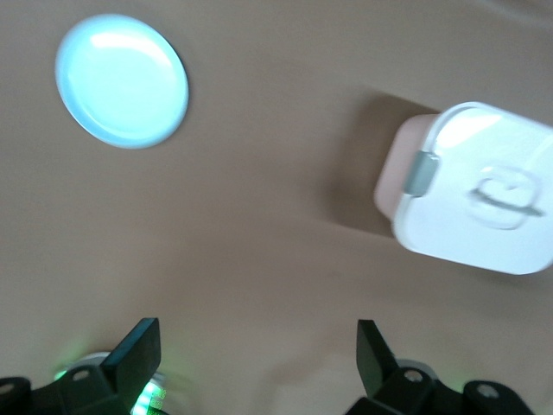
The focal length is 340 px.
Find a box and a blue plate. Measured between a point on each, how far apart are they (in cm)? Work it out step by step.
Box: pixel (471, 186), depth ≈ 50.6 cm
Blue plate: pixel (120, 80), depth ≈ 51.1 cm
Difference across the image ≈ 56.1 cm
Depth difference = 51.1 − 50.6 = 0.5 cm
Distance = √(difference across the image² + depth difference²) = √(56.1² + 0.5²) = 56.1 cm
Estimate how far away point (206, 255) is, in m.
0.634
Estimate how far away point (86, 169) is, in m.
0.549
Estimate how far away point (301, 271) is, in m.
0.680
